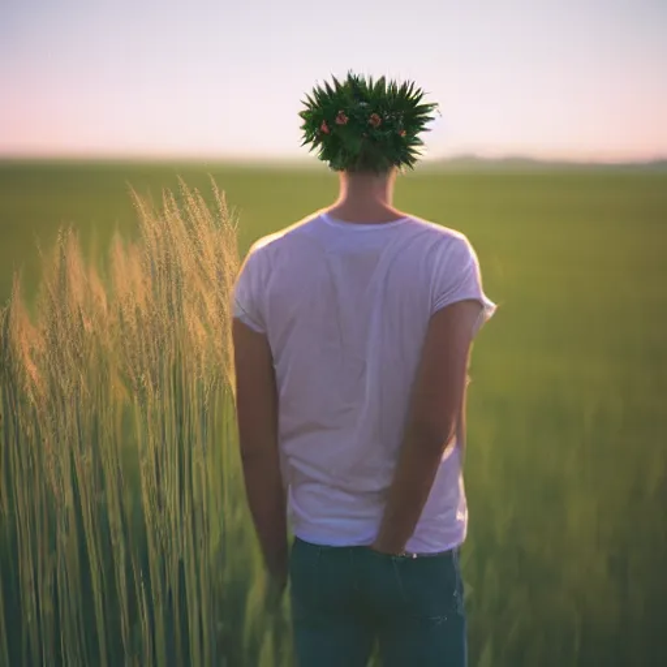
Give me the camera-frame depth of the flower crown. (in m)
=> 3.14 m.
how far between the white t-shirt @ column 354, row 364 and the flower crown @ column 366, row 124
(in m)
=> 0.50 m.
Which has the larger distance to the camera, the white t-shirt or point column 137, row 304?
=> Point column 137, row 304.
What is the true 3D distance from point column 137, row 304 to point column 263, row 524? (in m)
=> 0.73 m.
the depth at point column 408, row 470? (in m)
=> 3.11 m.
